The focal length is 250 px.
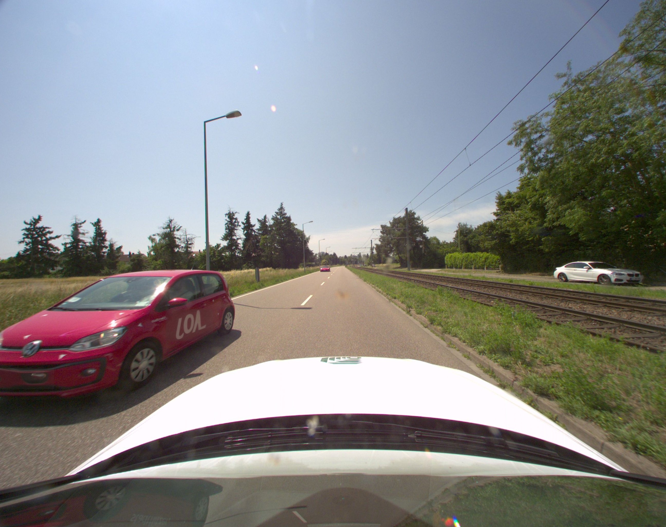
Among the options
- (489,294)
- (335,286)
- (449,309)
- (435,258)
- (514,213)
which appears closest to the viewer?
(449,309)

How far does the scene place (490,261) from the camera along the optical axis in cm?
3237

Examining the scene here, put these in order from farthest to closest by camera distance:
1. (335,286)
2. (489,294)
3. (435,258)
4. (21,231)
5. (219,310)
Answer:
(21,231)
(435,258)
(335,286)
(489,294)
(219,310)

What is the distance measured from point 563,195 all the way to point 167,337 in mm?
24456

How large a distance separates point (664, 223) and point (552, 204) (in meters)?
5.59

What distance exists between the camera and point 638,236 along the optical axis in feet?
49.5

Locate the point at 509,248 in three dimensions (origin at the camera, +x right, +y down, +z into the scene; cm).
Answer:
(1912, -147, 2768)

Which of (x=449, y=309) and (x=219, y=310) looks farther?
(x=449, y=309)

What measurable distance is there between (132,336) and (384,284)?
39.1 feet

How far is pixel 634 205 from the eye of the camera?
49.8ft

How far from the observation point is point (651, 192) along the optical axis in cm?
1559

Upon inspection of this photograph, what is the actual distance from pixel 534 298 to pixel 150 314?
1227 cm

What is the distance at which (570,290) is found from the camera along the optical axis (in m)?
10.8

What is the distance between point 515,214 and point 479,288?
16817 mm

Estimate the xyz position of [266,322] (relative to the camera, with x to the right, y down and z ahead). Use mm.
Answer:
(-1940, 1608, 6752)

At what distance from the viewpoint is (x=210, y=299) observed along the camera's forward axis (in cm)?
496

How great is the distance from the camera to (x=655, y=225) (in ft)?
46.8

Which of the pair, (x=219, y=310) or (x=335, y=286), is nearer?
(x=219, y=310)

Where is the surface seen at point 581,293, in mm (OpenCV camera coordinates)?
(10000, 1296, 10238)

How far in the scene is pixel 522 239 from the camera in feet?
82.3

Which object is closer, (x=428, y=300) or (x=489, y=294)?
(x=428, y=300)

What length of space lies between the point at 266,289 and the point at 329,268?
3794cm

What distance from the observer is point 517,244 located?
2684cm
